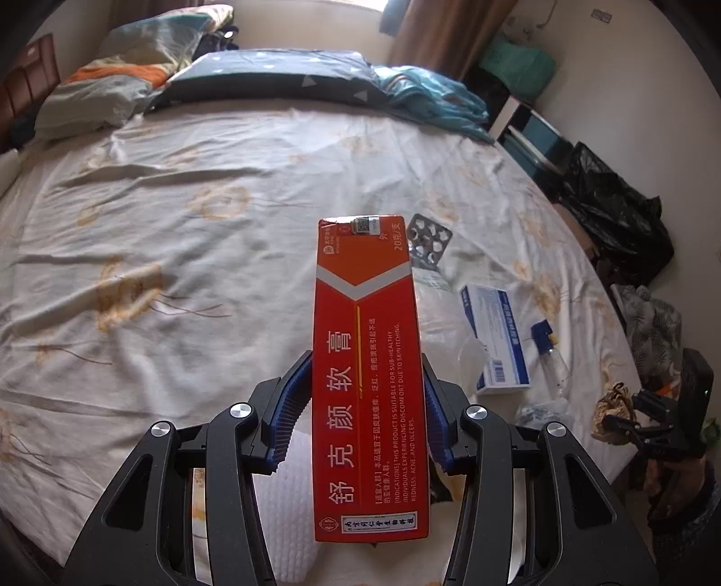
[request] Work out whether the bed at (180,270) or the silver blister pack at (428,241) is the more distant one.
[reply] I think the silver blister pack.
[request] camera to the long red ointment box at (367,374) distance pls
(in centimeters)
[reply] The depth is 9.9 cm.
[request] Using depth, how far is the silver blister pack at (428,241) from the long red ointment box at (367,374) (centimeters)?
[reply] It comes to 27.5 cm.
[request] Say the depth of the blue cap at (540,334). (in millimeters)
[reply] The depth is 307 mm.
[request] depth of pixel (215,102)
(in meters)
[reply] Depth: 0.539 m.
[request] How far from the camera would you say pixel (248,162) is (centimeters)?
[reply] It's roughly 39.2 cm from the lens.
